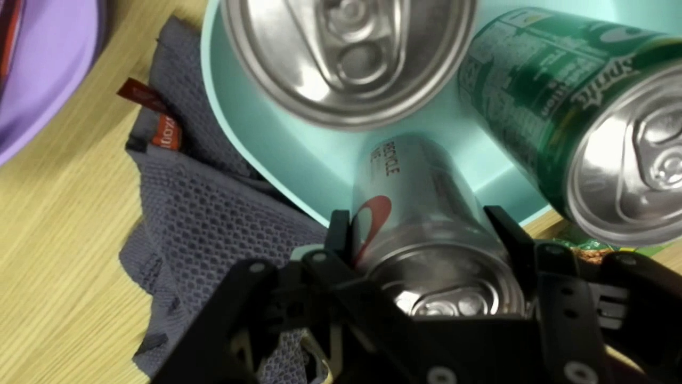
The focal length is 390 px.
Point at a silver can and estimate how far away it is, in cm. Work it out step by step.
Pixel: (351, 60)
Opposite edges: (242, 65), (458, 65)
Apparent size = 458 - 242 = 216 px
Real size ≈ 5.0 cm
Distance = focal length * real size / apparent size = 390 * 5.0 / 216 = 9.0 cm
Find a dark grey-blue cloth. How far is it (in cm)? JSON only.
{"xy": [219, 220], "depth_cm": 20.3}
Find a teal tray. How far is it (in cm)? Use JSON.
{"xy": [304, 155], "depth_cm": 21.3}
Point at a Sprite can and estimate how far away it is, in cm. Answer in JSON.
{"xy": [571, 78], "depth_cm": 10.6}
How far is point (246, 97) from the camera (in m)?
0.190
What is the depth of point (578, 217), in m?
0.109
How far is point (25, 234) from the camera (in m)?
0.244
